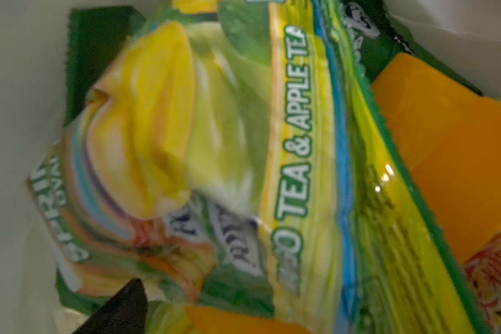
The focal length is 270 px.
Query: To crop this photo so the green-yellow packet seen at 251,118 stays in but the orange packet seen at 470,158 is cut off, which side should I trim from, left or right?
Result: right
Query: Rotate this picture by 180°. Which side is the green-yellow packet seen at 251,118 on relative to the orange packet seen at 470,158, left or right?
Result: right
